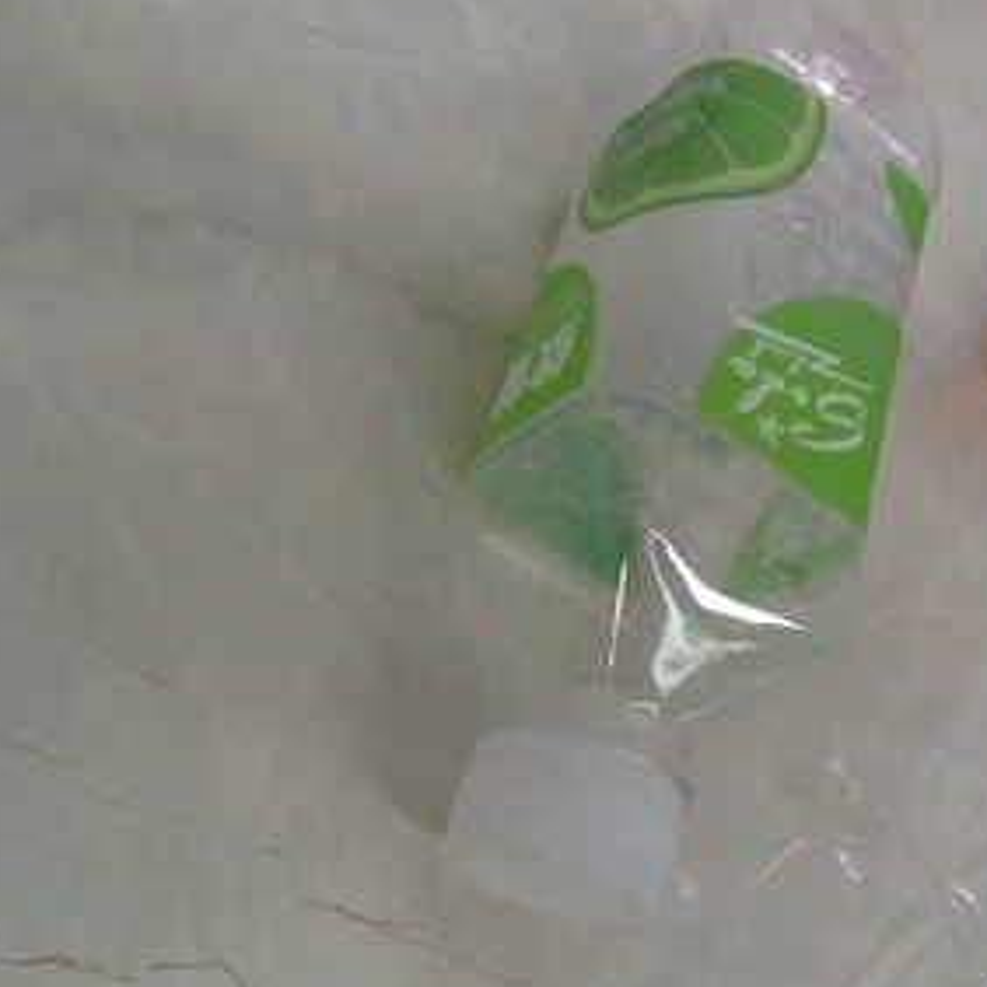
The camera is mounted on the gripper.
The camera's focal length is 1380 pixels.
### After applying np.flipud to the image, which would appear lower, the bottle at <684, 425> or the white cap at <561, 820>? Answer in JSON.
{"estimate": "the bottle"}

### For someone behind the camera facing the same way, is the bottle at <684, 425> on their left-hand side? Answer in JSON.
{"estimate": "no"}

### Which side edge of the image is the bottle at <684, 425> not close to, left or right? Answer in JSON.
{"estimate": "left"}

